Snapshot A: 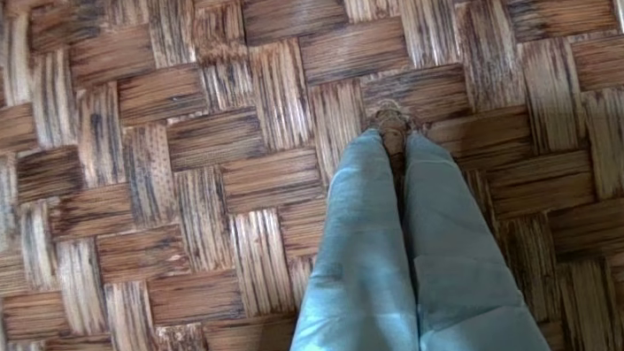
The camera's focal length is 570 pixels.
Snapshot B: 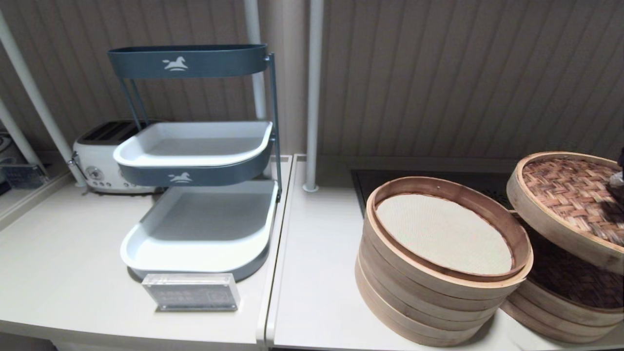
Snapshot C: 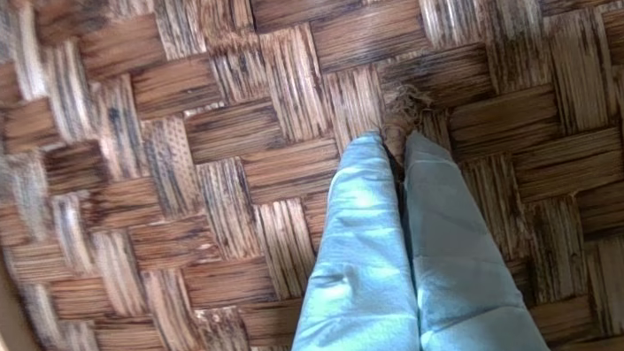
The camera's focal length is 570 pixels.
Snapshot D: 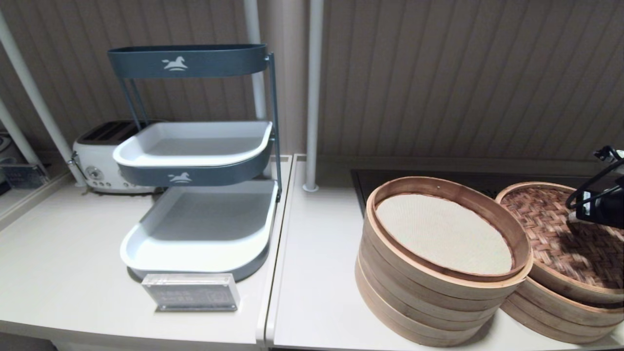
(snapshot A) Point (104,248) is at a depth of 175 mm.
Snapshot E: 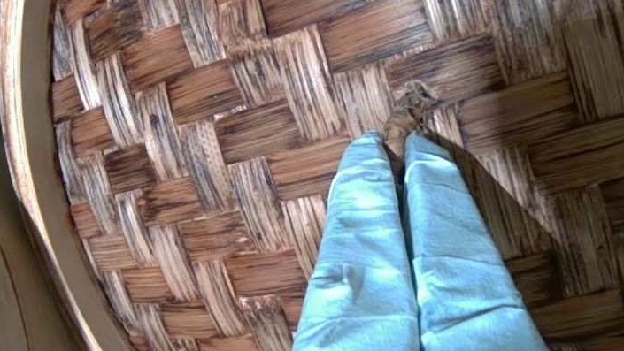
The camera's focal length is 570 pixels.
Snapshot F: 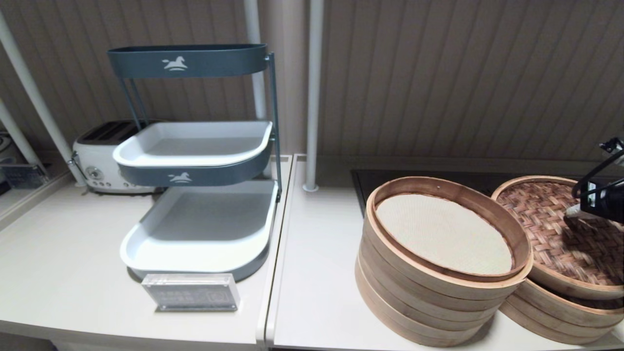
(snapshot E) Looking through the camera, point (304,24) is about 142 mm away.
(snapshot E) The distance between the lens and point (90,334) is 180 mm.
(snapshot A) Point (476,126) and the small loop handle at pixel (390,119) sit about 24 mm from each other.
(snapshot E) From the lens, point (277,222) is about 156 mm away.
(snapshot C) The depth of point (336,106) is 152 mm.
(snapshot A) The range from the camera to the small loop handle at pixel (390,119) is 156 mm.
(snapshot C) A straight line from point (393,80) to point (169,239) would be 76 mm long.
